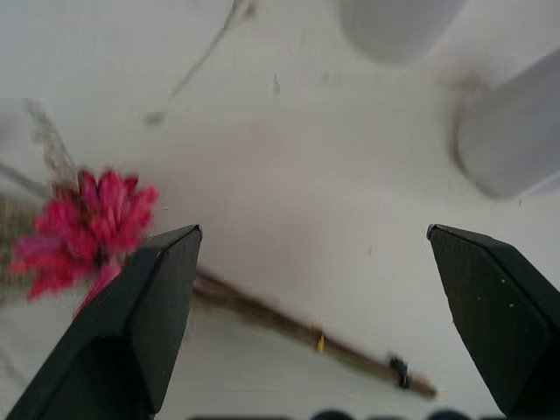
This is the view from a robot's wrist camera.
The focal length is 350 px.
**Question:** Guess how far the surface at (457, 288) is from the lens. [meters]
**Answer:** Approx. 0.088m

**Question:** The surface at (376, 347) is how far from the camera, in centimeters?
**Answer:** Approx. 17.9cm

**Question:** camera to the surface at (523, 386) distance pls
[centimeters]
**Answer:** Approx. 6.3cm

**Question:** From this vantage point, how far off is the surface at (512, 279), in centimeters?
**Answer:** Approx. 6.7cm

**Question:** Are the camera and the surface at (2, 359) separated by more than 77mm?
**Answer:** Yes

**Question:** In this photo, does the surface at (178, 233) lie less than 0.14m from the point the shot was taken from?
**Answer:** Yes

